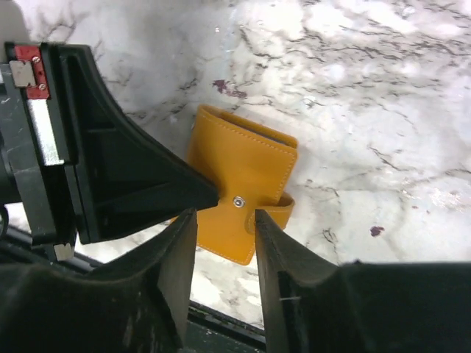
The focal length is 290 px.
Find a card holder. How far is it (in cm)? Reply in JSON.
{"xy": [243, 176], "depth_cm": 19.9}
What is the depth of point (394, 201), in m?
0.20
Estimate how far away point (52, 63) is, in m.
0.11
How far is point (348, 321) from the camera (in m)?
0.04
